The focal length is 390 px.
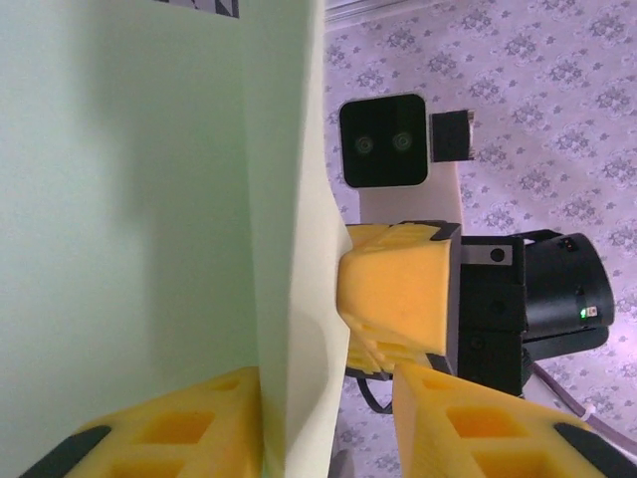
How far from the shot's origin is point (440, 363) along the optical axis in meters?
0.118

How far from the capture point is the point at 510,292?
16.3 centimetres

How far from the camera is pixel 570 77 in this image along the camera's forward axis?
613 mm

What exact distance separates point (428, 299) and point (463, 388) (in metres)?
0.038

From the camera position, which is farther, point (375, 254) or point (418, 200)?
point (418, 200)

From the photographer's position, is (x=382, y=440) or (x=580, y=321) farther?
(x=382, y=440)

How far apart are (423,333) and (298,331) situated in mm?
45

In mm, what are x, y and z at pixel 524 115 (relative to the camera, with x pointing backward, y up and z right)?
(-635, 204, 329)

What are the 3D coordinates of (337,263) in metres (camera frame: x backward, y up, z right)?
(-0.100, -0.006, 0.004)

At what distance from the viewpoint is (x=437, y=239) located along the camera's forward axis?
121 mm

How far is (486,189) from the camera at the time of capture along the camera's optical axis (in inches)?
25.94

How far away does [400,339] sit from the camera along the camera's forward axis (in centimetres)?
10.9

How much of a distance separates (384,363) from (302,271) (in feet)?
0.225

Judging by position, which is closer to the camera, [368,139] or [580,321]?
[368,139]

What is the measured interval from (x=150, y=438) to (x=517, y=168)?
0.694 m

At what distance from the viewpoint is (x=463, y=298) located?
0.168 meters

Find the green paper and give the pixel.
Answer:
(129,199)

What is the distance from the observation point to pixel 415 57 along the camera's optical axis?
2.199 feet
